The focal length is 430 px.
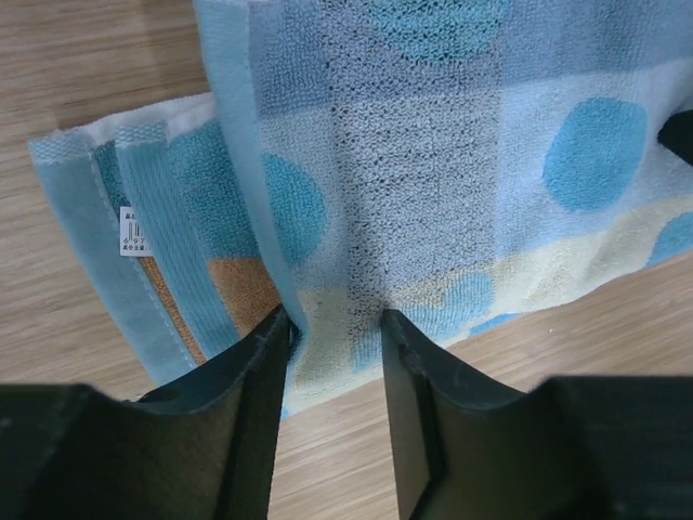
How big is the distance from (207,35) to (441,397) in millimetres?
108

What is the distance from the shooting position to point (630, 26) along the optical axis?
150mm

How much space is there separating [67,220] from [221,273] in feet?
0.16

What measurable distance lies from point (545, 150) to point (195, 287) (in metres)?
0.14

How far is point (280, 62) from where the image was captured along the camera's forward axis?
0.12 meters

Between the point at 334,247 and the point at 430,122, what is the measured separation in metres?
0.05

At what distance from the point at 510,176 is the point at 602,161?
0.142 feet

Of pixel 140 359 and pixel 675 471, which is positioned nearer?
pixel 675 471

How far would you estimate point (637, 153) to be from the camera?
172 millimetres

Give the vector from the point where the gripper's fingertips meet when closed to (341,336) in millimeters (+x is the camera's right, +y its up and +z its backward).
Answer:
(1, -9, -7)

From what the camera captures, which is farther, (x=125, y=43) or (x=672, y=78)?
(x=672, y=78)

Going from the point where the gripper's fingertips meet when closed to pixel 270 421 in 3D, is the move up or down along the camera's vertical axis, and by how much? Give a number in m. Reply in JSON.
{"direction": "down", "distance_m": 0.023}

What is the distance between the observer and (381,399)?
0.21m

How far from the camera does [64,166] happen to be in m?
0.12

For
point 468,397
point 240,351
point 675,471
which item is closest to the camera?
point 675,471

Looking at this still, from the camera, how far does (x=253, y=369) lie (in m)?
0.09

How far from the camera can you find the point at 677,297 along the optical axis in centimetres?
26.5

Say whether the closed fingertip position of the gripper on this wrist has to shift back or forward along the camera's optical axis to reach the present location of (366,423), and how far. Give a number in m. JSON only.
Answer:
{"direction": "forward", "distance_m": 0.070}

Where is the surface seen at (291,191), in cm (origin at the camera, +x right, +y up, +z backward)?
(-1.8, 2.2, -13.4)

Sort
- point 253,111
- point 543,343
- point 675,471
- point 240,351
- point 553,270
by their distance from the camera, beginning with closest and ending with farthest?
point 675,471 → point 240,351 → point 253,111 → point 553,270 → point 543,343

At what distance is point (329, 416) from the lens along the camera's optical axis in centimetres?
20.8

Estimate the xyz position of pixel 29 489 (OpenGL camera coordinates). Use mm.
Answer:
(-23, -16, -30)

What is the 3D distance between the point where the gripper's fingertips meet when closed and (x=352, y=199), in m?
0.04

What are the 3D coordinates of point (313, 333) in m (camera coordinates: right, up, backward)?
(-0.012, -0.025, -0.152)

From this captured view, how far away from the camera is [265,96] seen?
12.2cm

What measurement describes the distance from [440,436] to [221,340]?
108 mm
